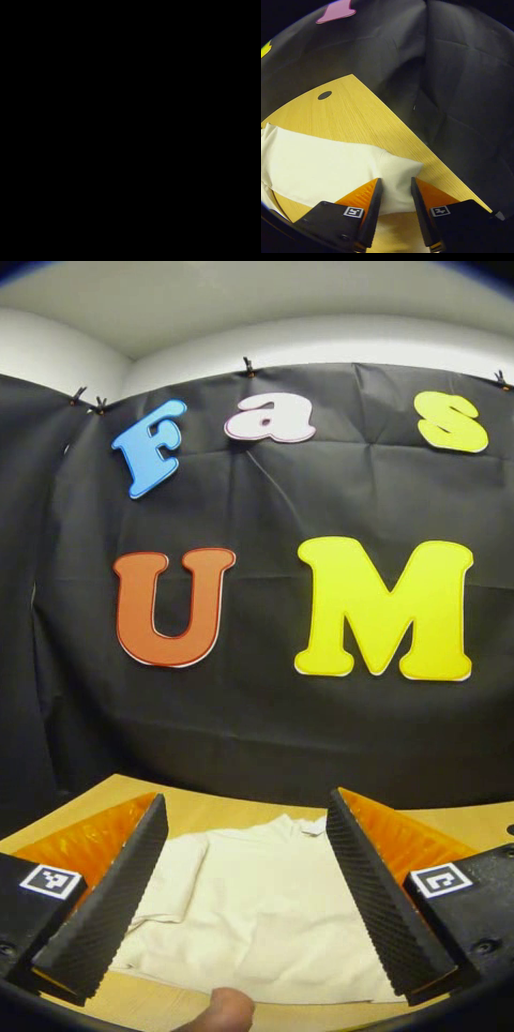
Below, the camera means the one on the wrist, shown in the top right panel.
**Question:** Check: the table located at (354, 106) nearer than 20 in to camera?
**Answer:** Yes

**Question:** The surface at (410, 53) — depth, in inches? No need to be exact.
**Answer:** 17 in

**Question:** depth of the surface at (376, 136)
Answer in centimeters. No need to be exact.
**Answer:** 18 cm

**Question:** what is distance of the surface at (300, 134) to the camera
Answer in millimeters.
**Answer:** 201 mm

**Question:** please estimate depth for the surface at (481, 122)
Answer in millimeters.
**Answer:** 318 mm

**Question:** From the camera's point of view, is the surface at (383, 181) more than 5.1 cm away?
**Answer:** Yes

